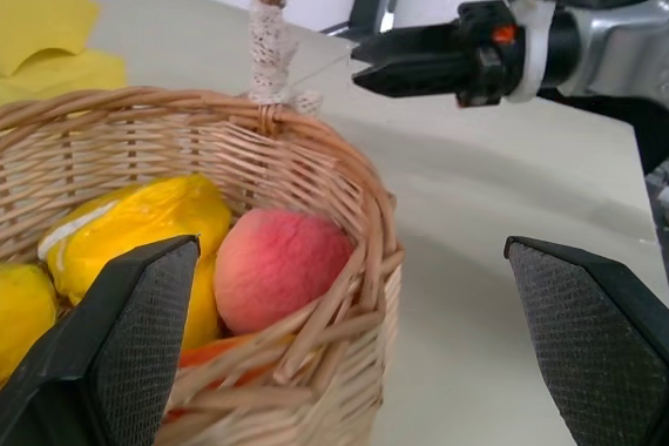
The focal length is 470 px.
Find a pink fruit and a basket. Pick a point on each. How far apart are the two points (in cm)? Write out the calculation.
Pink fruit: at (281, 257), depth ≈ 19.3 cm
Basket: at (285, 433), depth ≈ 11.7 cm
Offset in the image plane ≈ 3.9 cm
Depth offset = 19.3 − 11.7 = 7.6 cm
Total distance = √(offset in the image plane² + depth offset²) = √(3.9² + 7.6²) = 8.5 cm
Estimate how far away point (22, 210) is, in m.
0.237
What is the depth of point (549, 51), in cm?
26.4
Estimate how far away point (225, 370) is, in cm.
10.7
